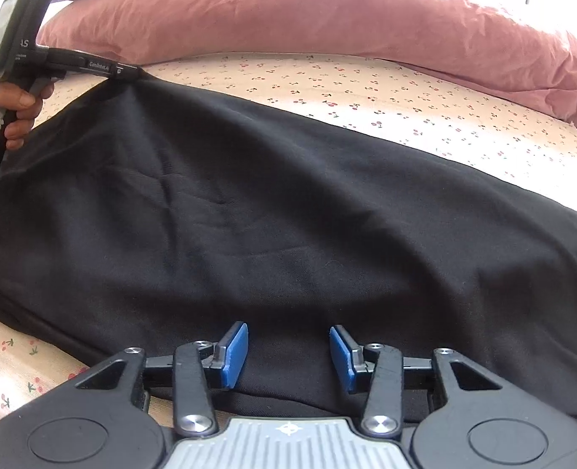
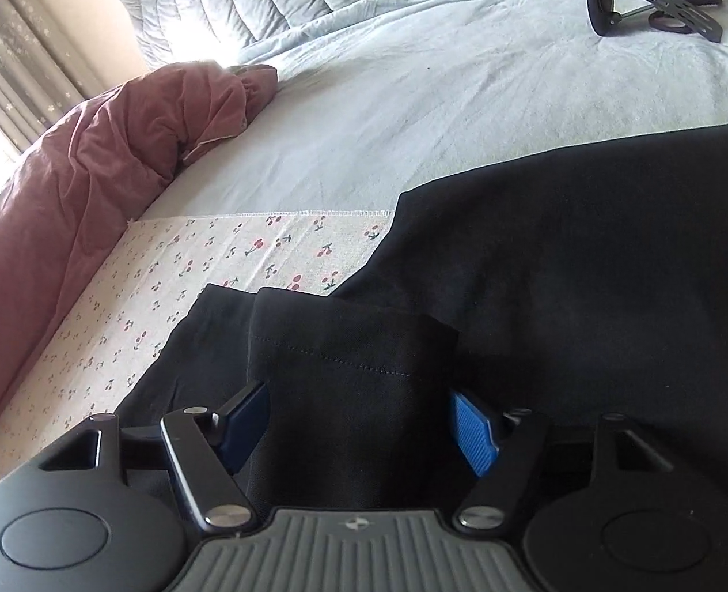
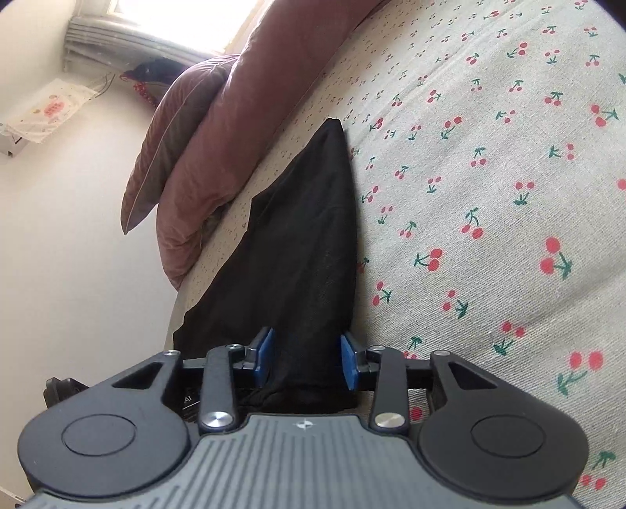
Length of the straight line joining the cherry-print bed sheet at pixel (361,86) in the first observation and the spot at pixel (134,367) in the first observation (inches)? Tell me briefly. I get 17 inches.
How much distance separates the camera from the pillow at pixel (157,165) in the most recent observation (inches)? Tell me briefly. 29 inches or so.
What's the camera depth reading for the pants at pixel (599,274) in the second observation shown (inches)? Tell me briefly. The pants at pixel (599,274) in the second observation shown sits about 6 inches away.
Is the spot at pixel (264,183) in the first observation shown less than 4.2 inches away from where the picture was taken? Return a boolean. false
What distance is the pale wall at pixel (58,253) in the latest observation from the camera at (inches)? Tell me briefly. 43 inches, roughly.
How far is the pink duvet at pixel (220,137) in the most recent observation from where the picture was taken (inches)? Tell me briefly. Depth: 22 inches.
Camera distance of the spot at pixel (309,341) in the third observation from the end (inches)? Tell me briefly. 5 inches or so.
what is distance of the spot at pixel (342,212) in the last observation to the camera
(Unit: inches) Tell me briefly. 8 inches, roughly.
